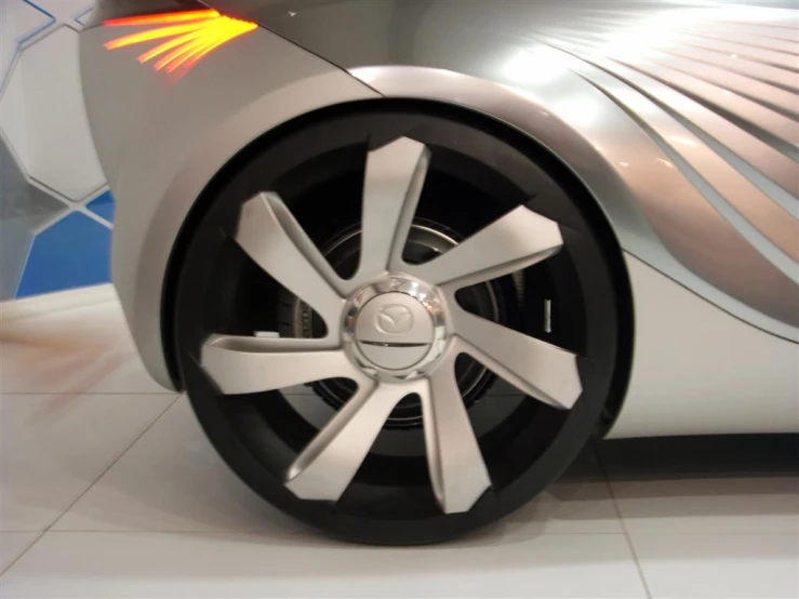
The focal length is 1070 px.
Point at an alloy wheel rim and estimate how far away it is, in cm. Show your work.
Pixel: (373, 374)
Edges: (237, 241), (577, 397)
Span in the image = √((577 − 237)² + (397 − 241)²) = 374 px
Actual span ≈ 59.5 cm
Distance from the camera = focal length × actual span ÷ span in the image = 1070 × 59.5 ÷ 374 = 170.2 cm
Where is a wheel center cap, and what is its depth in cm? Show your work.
Pixel: (395, 329)
Edges: (373, 376), (416, 281)
Span in the image = √((416 − 373)² + (376 − 281)²) = 104 px
Actual span ≈ 16.5 cm
Distance from the camera = focal length × actual span ÷ span in the image = 1070 × 16.5 ÷ 104 = 169.8 cm
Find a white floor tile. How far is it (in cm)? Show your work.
Pixel: (223, 502)
Edges: (93, 489), (612, 506)
Span in the image = √((612 − 93)² + (506 − 489)²) = 519 px
Actual span ≈ 95.0 cm
Distance from the camera = focal length × actual span ÷ span in the image = 1070 × 95.0 ÷ 519 = 195.9 cm
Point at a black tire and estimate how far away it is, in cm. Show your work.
Pixel: (463, 182)
Edges: (171, 273), (628, 347)
Span in the image = √((628 − 171)² + (347 − 273)²) = 463 px
Actual span ≈ 74.8 cm
Distance from the camera = focal length × actual span ÷ span in the image = 1070 × 74.8 ÷ 463 = 172.9 cm
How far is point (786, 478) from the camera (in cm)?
199.2
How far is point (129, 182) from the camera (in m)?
1.712
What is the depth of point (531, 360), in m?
1.691
